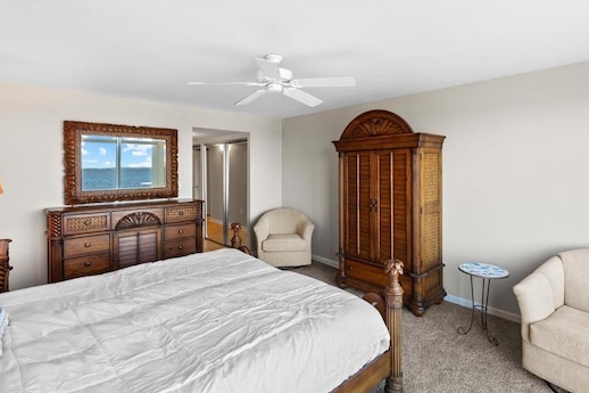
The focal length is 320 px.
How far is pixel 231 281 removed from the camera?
2.41 metres

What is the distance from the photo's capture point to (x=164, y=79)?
3.29 meters

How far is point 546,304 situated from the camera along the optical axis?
92.1 inches

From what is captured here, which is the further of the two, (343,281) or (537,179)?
(343,281)

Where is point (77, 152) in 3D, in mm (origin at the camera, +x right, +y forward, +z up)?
(-2494, 3910, 522)

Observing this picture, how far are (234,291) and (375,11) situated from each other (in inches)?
76.8

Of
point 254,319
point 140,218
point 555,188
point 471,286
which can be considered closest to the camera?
point 254,319

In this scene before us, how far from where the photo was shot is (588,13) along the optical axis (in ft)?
5.87

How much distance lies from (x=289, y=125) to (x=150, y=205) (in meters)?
2.60

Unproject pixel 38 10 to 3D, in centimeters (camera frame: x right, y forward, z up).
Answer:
(-147, 193, 107)

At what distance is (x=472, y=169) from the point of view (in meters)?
3.37

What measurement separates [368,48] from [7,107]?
371 centimetres

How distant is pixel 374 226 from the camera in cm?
368

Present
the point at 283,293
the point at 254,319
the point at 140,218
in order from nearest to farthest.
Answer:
the point at 254,319, the point at 283,293, the point at 140,218

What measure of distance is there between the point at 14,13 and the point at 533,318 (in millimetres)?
3878

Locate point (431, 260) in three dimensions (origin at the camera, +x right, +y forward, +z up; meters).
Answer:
(1.51, 3.49, -0.69)

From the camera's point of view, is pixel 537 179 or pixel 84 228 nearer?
pixel 537 179

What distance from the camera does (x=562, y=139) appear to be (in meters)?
2.75

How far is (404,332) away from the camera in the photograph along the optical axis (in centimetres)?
300

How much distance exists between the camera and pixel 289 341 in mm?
1610

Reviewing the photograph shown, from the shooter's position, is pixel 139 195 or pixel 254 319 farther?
pixel 139 195

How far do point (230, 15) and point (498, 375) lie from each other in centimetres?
307

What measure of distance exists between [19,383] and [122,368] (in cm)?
34
